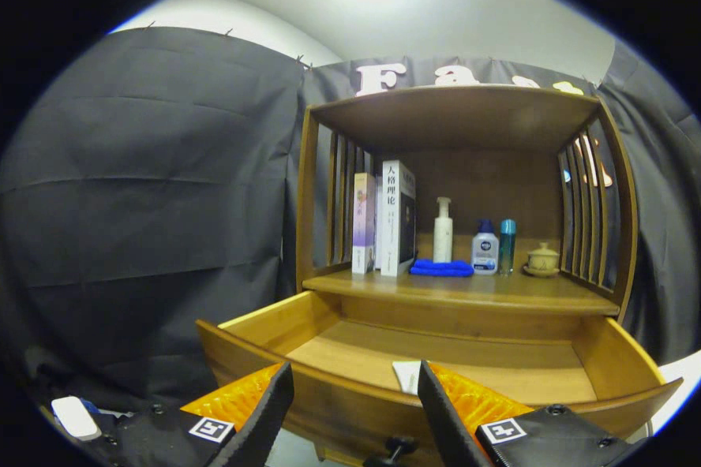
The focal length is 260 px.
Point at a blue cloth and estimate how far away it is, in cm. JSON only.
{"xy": [441, 268], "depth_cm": 51.6}
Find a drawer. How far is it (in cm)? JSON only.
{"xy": [357, 412], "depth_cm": 17.2}
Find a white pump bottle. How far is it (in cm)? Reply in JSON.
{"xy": [443, 230], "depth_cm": 56.7}
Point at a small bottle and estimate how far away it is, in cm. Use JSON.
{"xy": [484, 248], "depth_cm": 52.0}
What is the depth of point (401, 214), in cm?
51.9
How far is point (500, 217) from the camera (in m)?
0.598
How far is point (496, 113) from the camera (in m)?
0.374
